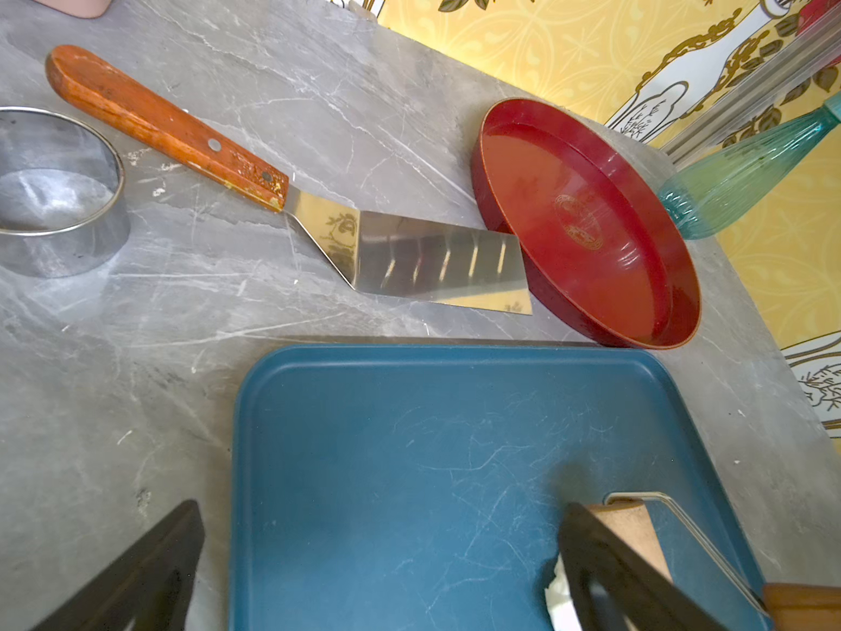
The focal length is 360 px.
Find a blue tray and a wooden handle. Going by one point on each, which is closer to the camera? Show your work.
Blue tray: pixel (417, 458), depth: about 21.6 cm
Wooden handle: pixel (95, 87), depth: about 16.8 cm
Comparison: 16.8 < 21.6
Closer to the camera: wooden handle
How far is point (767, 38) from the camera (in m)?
0.533
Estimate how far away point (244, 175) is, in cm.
20.5
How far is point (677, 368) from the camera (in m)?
0.375
